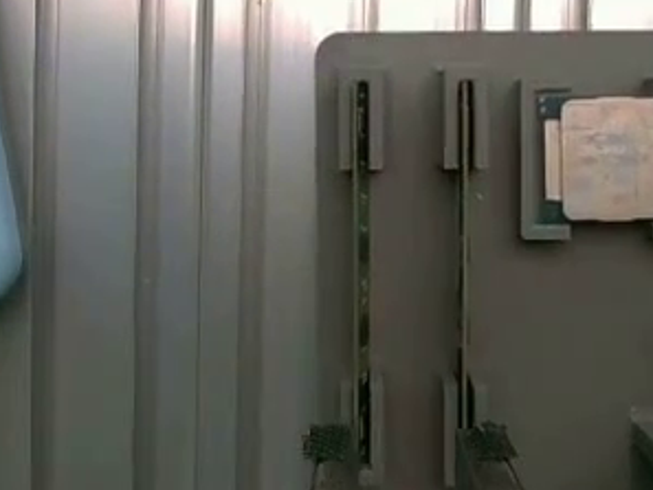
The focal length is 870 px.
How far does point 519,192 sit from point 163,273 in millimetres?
136

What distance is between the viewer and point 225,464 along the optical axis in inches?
13.35

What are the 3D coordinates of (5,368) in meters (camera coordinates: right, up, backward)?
(-0.122, -0.046, -0.338)

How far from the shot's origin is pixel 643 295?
1.044 ft

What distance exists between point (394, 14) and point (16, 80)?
144mm

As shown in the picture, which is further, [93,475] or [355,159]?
[93,475]

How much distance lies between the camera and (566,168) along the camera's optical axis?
301 millimetres

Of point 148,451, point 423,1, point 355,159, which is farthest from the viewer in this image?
point 148,451

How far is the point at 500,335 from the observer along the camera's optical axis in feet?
1.056

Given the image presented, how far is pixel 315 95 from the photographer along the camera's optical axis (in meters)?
0.318

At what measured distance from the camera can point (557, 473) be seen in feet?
1.074

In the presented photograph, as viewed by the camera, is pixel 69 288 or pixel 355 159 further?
pixel 69 288

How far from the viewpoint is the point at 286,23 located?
12.52 inches

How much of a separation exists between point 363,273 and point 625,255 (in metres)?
0.096

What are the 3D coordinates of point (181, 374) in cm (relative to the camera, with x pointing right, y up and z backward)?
(-5.5, -4.8, -33.5)

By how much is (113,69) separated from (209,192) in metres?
0.059

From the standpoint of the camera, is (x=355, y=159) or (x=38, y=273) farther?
(x=38, y=273)

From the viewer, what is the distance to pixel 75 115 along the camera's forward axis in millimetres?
325

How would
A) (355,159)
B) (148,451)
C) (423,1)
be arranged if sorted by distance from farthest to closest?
(148,451) > (423,1) > (355,159)

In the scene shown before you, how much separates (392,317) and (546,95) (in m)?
0.098

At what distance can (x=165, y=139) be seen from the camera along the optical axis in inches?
12.80

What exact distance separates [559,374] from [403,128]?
107 mm

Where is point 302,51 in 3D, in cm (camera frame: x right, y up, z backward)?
(-0.9, 7.2, -31.9)
